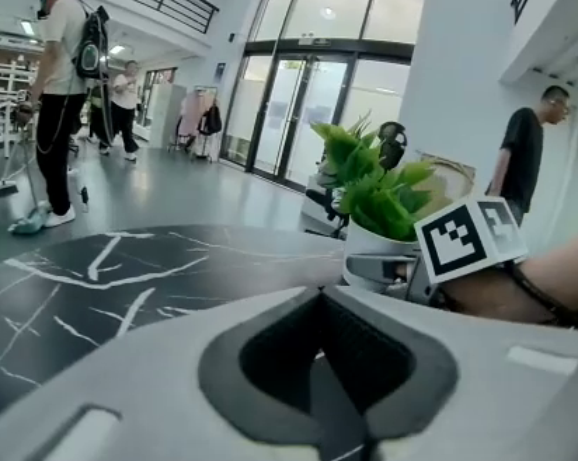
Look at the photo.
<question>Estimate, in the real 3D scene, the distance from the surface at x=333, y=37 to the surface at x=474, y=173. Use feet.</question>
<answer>around 10.3 ft</answer>
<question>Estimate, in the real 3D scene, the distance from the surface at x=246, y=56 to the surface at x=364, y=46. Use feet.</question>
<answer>around 8.7 ft</answer>
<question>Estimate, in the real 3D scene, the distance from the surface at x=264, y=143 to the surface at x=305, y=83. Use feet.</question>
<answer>around 4.5 ft</answer>
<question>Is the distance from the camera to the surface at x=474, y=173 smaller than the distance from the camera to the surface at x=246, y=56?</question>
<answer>yes</answer>
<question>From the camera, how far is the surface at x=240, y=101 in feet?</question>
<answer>around 13.0 ft</answer>
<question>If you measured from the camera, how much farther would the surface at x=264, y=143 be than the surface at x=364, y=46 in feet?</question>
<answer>around 5.0 ft</answer>
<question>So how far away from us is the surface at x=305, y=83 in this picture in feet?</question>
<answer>around 10.2 ft</answer>
